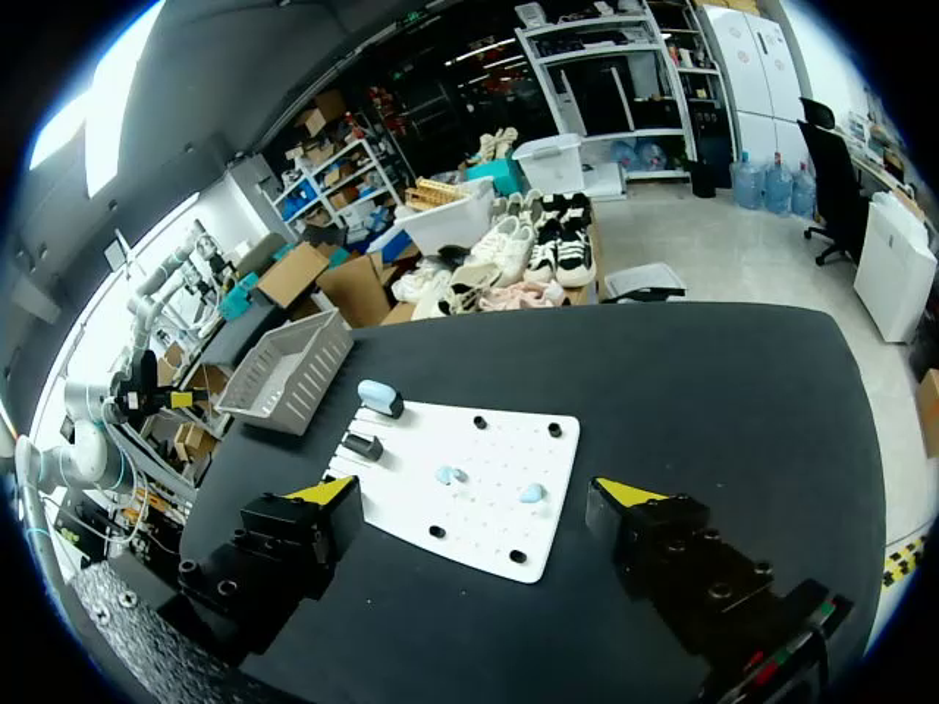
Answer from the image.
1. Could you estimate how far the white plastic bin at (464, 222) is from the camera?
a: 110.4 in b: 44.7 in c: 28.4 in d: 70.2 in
b
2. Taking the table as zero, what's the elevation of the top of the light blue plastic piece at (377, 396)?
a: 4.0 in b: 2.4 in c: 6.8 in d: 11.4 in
b
